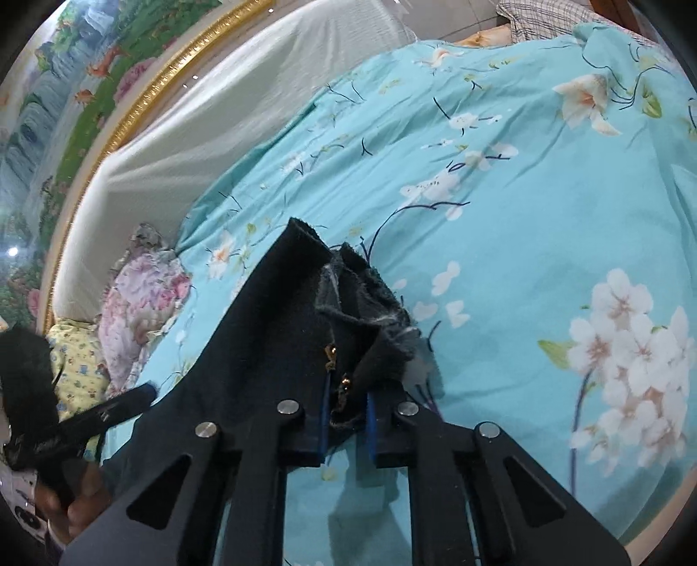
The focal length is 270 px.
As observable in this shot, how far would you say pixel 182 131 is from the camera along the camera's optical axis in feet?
1.52

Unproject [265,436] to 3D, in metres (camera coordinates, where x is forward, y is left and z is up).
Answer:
(0.065, 0.023, -0.042)

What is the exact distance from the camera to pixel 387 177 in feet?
0.72

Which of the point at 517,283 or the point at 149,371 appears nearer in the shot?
the point at 517,283

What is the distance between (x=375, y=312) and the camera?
0.11 m

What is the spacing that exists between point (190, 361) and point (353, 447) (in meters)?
0.31

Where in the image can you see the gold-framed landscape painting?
[79,87]

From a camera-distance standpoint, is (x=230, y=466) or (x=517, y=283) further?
(x=517, y=283)

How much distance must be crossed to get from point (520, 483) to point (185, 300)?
564 mm

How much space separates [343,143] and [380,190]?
155mm

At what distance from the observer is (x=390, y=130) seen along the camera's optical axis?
251mm

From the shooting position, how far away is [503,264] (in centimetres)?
10.2

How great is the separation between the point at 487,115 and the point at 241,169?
0.53 metres

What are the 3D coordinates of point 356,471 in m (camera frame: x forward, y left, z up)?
(0.094, -0.004, -0.077)

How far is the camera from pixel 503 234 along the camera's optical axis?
0.356 ft

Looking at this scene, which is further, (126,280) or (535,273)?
(126,280)

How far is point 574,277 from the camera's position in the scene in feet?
0.25

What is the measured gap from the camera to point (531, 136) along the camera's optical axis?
4.65 inches
